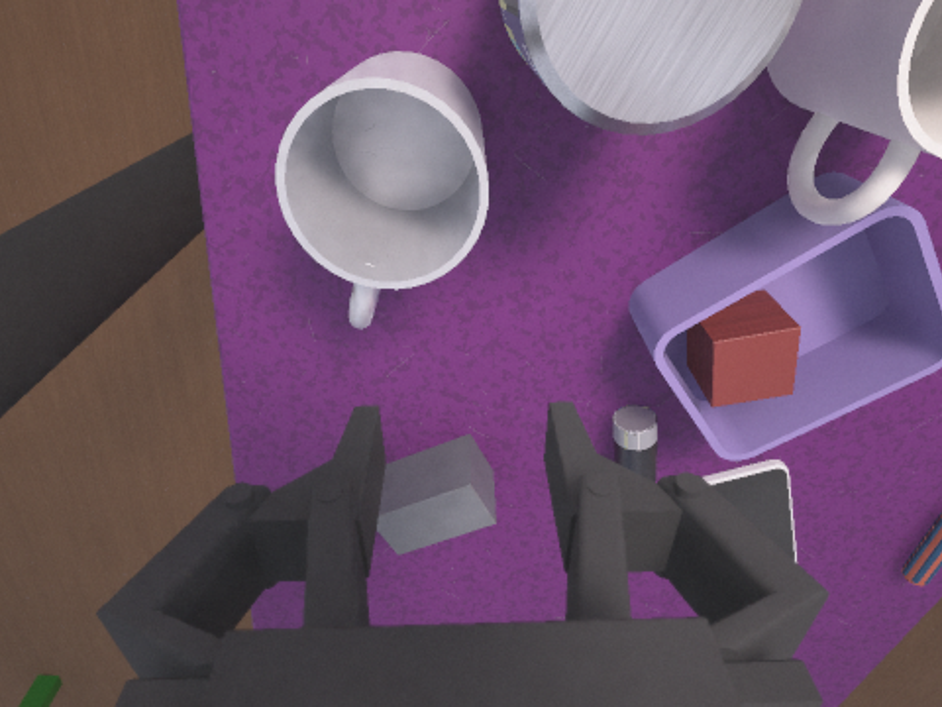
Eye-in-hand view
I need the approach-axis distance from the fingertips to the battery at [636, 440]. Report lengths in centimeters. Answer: It's 15.3 cm.
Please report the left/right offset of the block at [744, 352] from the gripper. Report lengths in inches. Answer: It's 5.5 in right.
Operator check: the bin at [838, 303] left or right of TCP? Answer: Right, I think.
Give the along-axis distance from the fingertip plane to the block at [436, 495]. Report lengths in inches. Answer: Approximately 5.3 in.
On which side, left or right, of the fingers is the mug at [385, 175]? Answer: Left, as far as I can tell.
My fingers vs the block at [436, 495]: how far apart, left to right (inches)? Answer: From here, 0.6 in left.
